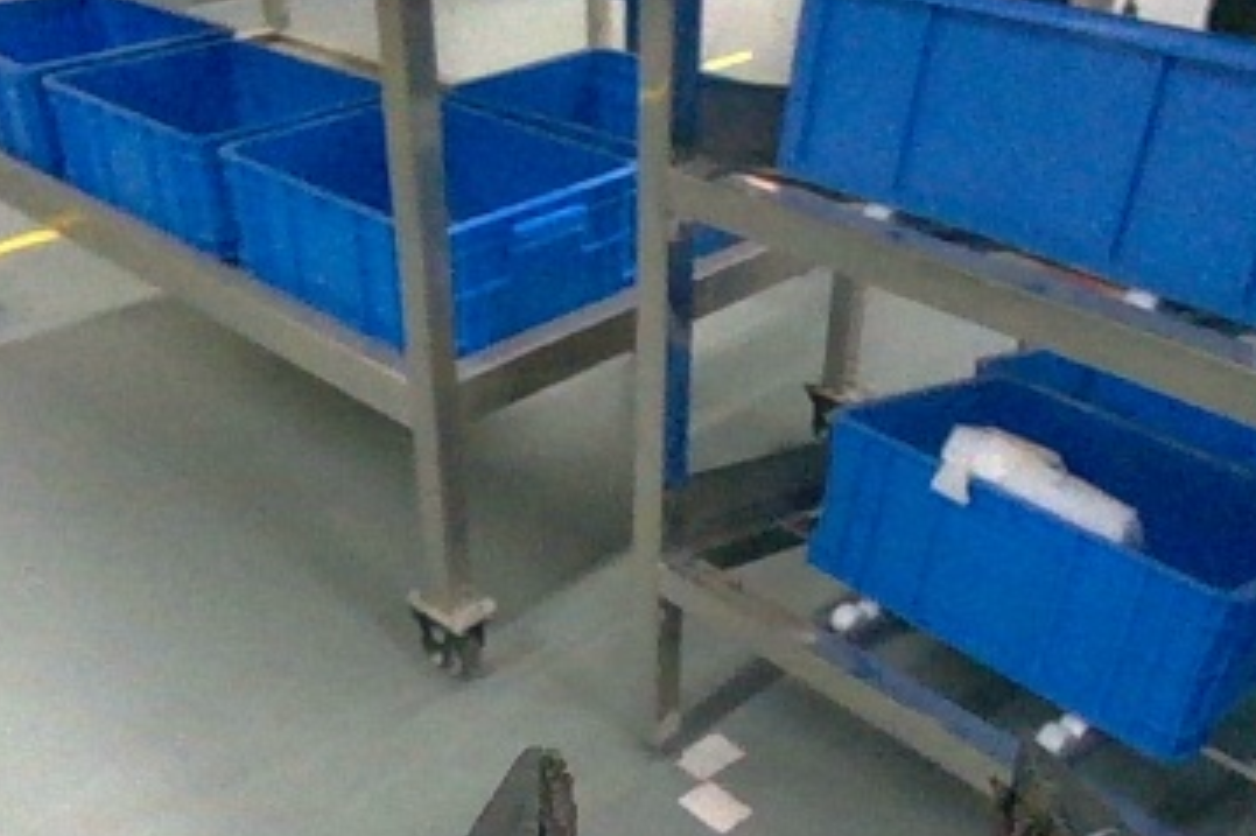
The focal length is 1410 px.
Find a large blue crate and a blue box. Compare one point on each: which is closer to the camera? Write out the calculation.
Large blue crate: at (1254, 183), depth ≈ 91.9 cm
Blue box: at (533, 211), depth ≈ 153.7 cm
Compare the depths: 91.9 < 153.7
Closer to the camera: large blue crate
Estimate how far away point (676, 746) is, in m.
1.592
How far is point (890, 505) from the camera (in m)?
1.326
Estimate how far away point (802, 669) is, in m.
1.316
